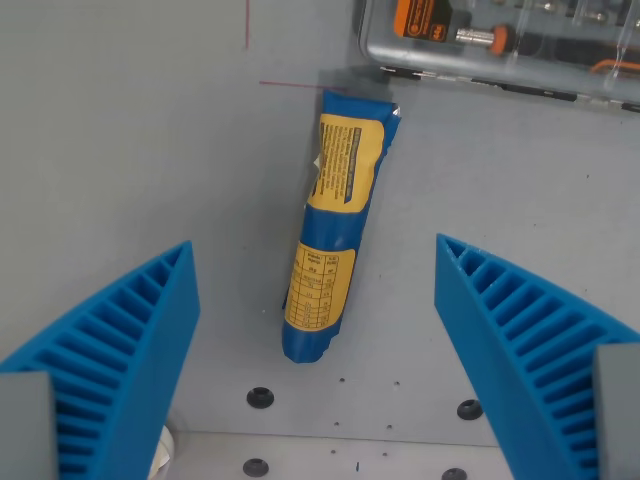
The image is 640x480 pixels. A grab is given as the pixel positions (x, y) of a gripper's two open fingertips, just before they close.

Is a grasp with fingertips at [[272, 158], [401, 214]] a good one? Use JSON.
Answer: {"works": true}

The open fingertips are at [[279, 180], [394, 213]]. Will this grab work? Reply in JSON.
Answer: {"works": true}

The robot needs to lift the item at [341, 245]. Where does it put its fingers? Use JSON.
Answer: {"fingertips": [[281, 218], [378, 233]]}

